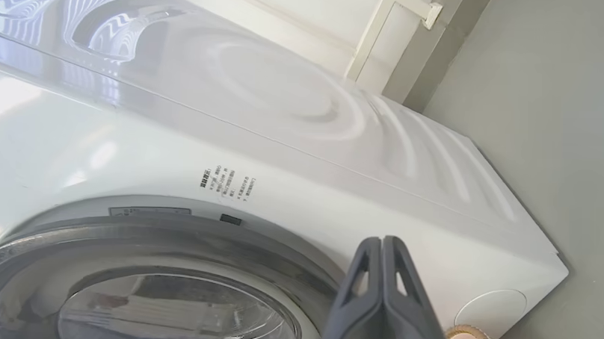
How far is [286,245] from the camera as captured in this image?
36.1cm

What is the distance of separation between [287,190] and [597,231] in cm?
41.3

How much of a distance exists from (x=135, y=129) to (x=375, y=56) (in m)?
0.937

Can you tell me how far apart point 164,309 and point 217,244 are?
213 millimetres

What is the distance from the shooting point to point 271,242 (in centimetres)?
35.5

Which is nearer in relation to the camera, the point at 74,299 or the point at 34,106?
the point at 34,106

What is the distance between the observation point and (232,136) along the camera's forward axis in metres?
0.360

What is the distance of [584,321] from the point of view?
15.29 inches

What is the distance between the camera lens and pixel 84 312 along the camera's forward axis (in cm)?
46.3

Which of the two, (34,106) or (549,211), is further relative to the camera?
(549,211)

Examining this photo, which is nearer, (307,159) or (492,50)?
(307,159)

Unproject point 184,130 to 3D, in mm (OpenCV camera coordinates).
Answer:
(-100, -33, 340)

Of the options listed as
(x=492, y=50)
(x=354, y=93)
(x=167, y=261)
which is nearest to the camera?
(x=167, y=261)

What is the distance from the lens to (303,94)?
0.518 metres

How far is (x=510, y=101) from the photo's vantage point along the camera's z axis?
0.697m

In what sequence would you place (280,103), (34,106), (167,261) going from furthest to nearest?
(280,103) > (167,261) > (34,106)

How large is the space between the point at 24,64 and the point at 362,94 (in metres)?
0.452

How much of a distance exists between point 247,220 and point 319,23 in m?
0.857

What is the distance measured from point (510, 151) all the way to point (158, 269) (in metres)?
0.609

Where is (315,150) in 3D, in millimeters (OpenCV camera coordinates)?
(16, -19, 400)

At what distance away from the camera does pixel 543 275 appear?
0.404 metres

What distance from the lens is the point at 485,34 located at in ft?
2.940

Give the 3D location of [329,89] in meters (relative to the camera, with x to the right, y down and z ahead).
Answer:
(0.045, -0.126, 0.588)
